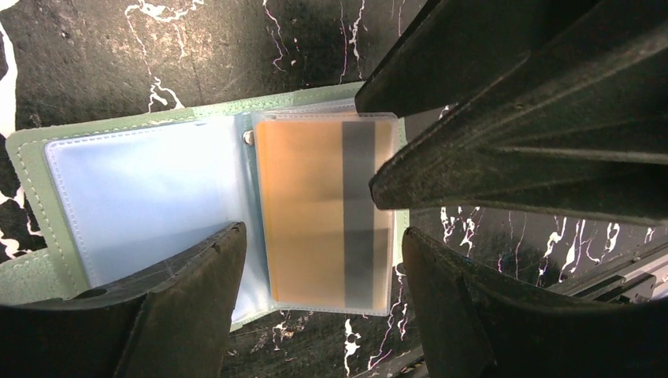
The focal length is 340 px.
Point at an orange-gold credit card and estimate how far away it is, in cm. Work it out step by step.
Location: (321, 155)
Edge pixels: (262, 213), (392, 215)
Span in the image = √((392 − 262)² + (215 − 213)²) = 130 px
Physical span ≈ 5.5 cm
Distance = focal length × physical span ÷ span in the image = 340 × 5.5 ÷ 130 = 14.4 cm
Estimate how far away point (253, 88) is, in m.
0.14
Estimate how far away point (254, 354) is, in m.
0.18
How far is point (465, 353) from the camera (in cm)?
8.3
